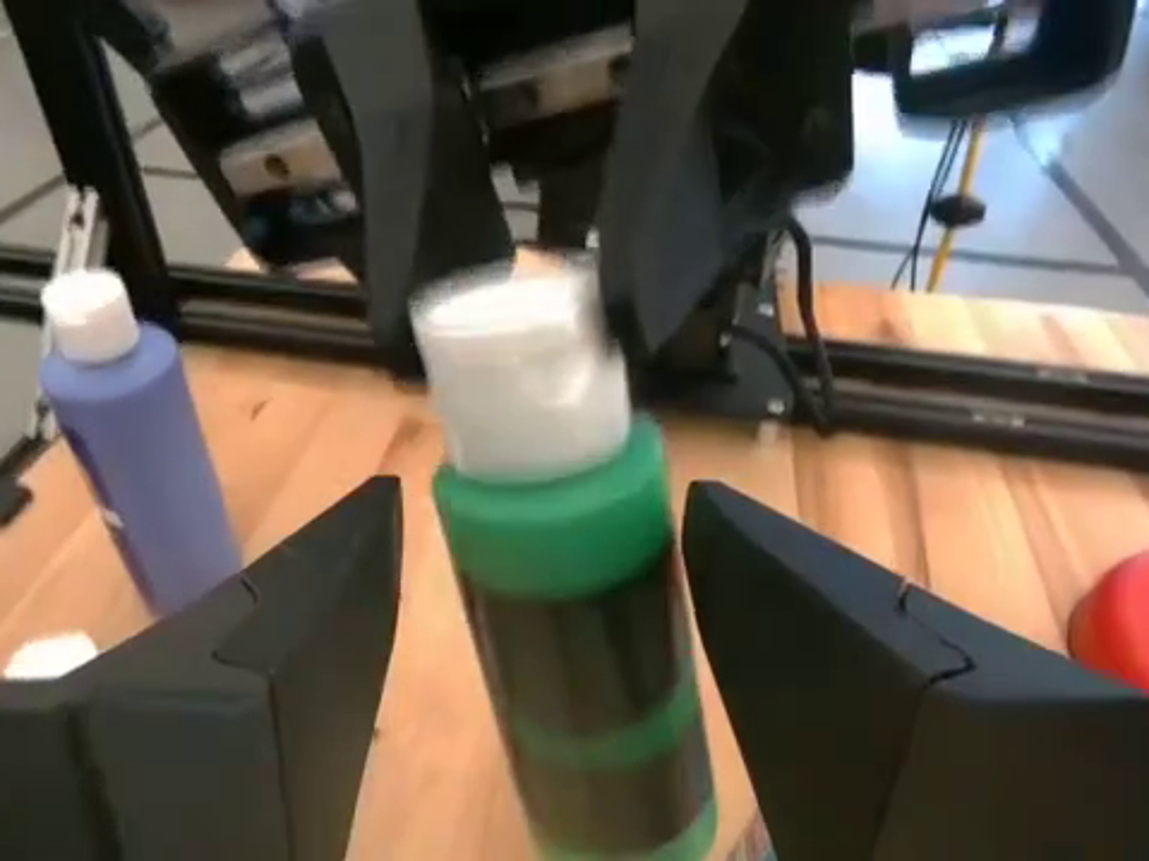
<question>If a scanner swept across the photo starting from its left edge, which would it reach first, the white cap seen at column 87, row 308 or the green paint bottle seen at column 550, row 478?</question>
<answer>the white cap</answer>
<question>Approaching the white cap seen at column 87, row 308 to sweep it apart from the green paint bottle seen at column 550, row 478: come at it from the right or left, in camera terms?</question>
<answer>right</answer>
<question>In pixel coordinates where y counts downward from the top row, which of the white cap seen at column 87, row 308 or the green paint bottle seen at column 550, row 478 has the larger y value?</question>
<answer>the green paint bottle</answer>
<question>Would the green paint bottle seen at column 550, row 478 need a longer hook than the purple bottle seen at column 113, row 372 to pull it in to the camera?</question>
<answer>no</answer>
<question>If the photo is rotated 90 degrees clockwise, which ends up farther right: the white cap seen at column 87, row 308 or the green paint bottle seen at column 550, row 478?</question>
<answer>the white cap</answer>
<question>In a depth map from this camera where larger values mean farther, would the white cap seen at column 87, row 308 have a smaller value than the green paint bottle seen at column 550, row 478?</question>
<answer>no</answer>
